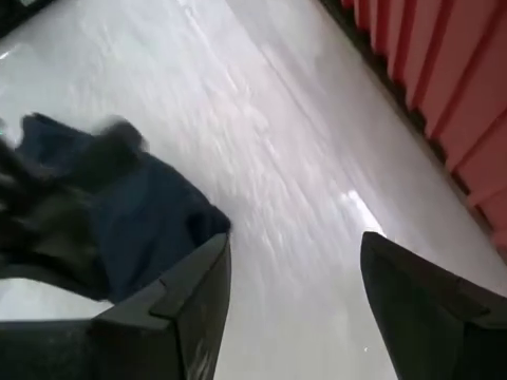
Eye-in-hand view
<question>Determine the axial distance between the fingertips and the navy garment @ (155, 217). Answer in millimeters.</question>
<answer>205</answer>
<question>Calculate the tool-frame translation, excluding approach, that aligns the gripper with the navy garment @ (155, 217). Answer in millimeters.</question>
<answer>113 to the left, 85 down</answer>
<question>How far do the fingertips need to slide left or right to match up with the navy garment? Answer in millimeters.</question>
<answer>113 to the left</answer>
